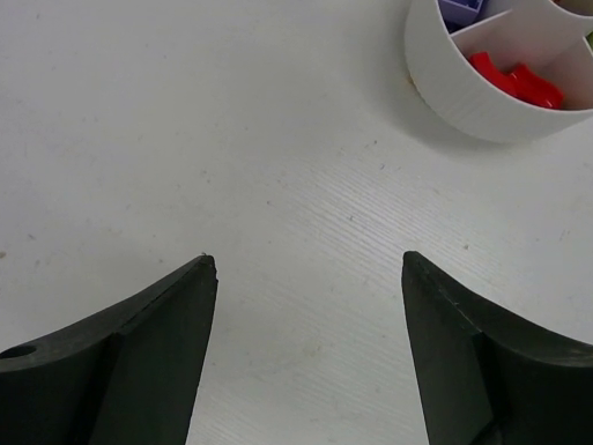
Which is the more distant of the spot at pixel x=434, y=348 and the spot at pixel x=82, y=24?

spot at pixel x=82, y=24

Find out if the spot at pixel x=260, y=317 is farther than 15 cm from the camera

Yes

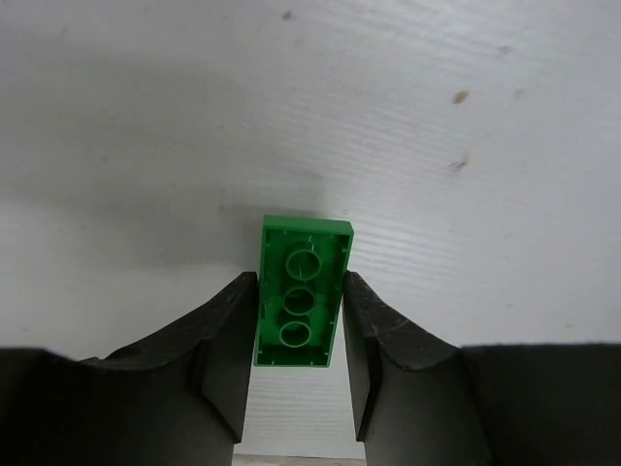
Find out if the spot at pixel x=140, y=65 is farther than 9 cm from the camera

Yes

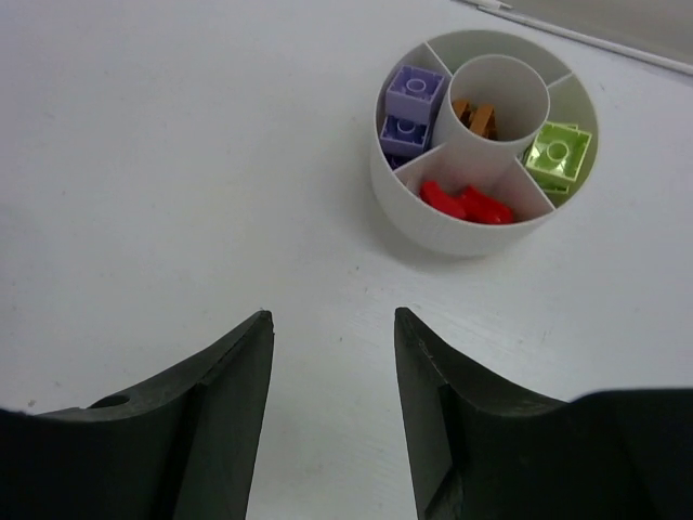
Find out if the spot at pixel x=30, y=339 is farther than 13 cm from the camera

Yes

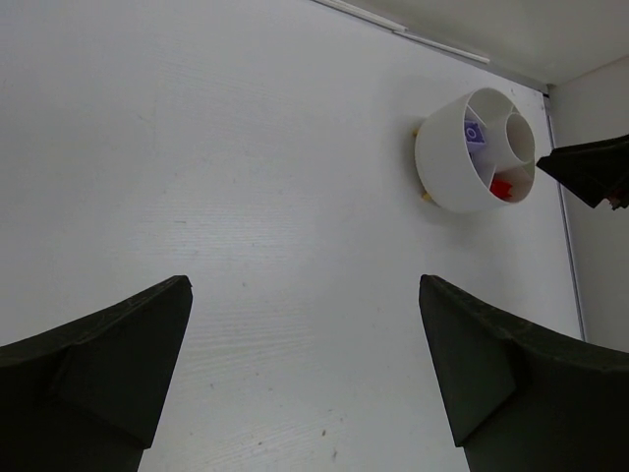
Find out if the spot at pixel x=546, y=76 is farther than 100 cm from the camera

No

